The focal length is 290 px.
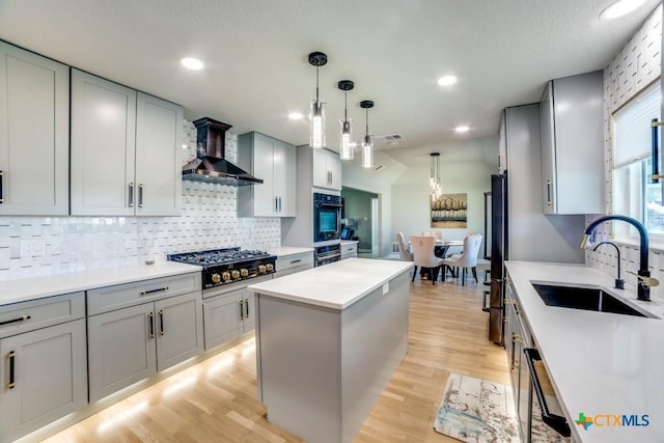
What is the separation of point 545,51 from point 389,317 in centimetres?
221

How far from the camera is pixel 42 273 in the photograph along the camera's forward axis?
220 cm

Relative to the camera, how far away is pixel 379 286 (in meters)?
2.03

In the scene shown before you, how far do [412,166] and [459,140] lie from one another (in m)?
3.44

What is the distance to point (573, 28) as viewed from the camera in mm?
1738

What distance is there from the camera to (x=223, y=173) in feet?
9.73

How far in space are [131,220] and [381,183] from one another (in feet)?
22.0

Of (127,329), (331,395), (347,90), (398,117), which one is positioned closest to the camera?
(331,395)

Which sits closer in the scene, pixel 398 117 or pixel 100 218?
pixel 100 218

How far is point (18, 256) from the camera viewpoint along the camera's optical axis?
2090mm

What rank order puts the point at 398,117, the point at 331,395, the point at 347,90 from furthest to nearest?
the point at 398,117 > the point at 347,90 > the point at 331,395

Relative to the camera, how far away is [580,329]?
45.9 inches

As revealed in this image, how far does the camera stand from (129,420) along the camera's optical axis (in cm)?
193

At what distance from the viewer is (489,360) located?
2.66 metres

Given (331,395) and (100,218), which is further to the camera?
(100,218)

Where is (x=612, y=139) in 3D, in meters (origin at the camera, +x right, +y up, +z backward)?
(2.06, 0.60, -2.13)

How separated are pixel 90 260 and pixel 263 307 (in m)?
1.72

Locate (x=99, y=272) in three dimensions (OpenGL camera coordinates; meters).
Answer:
(-1.89, -0.41, -2.35)

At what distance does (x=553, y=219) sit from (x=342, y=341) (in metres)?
2.52

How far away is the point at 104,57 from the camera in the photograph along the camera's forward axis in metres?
2.01

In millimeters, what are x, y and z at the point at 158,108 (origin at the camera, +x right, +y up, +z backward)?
(-1612, 1049, -2684)

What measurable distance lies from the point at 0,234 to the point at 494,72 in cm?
380

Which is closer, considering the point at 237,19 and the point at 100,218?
the point at 237,19
